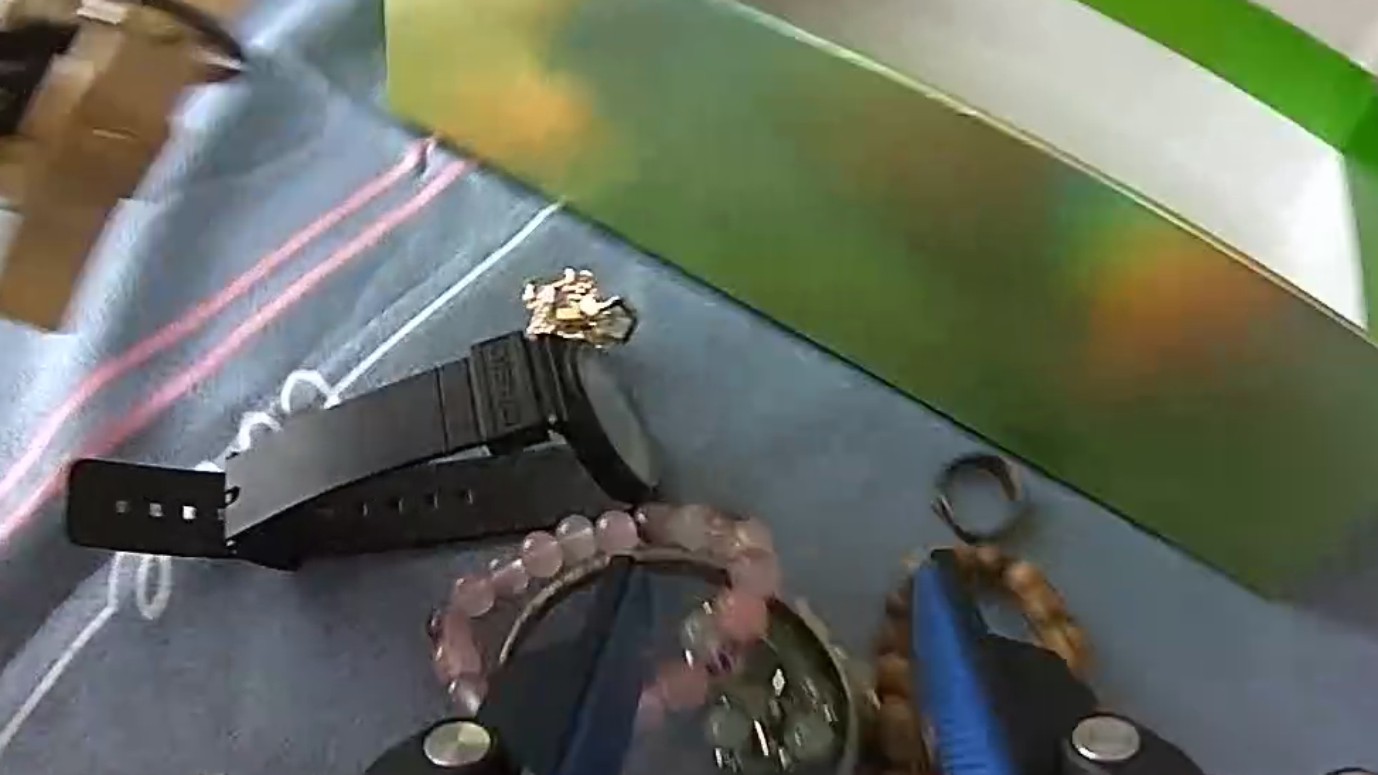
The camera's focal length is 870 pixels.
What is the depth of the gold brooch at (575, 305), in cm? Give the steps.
Real size ≈ 2.6 cm
Endpoints: (521, 296), (635, 316)
Apparent size = √((635 − 521)² + (316 − 296)²) = 116 px
Distance from the camera = focal length × real size / apparent size = 870 × 2.6 / 116 = 19.5 cm
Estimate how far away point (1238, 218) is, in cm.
29.0
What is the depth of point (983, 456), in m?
0.191
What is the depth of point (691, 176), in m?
0.192
